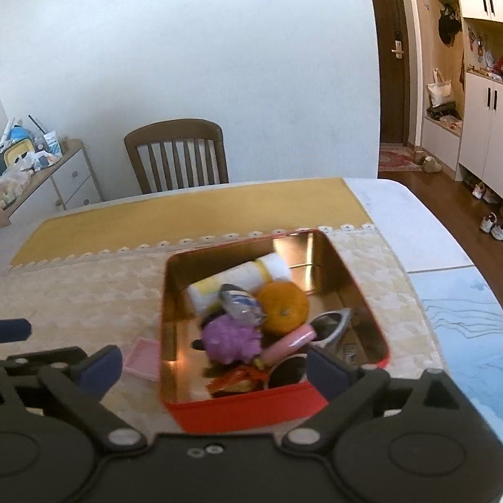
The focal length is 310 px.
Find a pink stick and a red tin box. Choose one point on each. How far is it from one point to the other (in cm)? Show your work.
Pink stick: at (287, 345), depth: about 26.1 cm
Red tin box: at (246, 412), depth: about 21.4 cm
Offset in the image plane: about 5.8 cm
Depth offset = 26.1 - 21.4 = 4.7 cm
Total distance = sqrt(offset in the image plane^2 + depth offset^2) = sqrt(5.8^2 + 4.7^2) = 7.5 cm
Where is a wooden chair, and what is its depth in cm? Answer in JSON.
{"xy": [177, 153], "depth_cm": 116.4}
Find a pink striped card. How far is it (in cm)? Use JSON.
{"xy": [142, 358], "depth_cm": 30.8}
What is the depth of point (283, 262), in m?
0.313
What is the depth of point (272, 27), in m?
0.815
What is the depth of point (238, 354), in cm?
25.7
